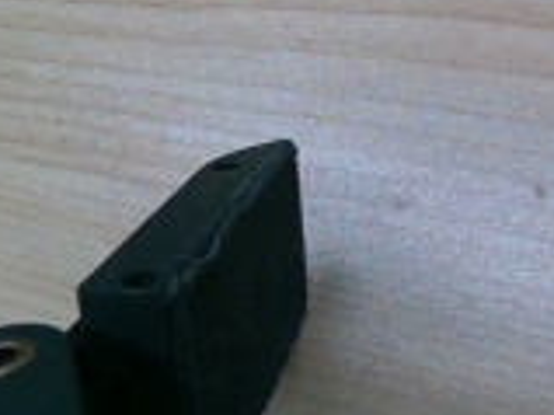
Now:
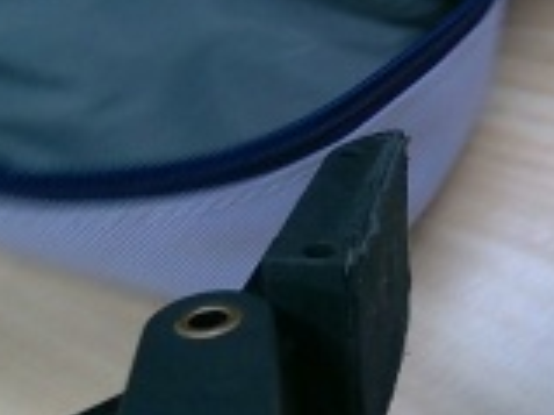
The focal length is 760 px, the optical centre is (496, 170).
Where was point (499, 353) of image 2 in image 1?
out of view
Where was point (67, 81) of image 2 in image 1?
out of view
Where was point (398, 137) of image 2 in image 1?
on the gripper
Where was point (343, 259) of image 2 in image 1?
on the gripper
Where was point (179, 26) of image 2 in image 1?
out of view
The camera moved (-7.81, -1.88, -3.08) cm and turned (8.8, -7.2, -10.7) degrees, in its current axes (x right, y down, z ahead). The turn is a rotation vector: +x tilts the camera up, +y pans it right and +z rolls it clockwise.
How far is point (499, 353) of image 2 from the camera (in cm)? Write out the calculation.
Same point in image 1: out of view, so can't triangulate
Depth ≈ 14.4 cm
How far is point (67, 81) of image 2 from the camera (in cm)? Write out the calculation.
Same point in image 1: out of view, so can't triangulate
Depth ≈ 17.4 cm
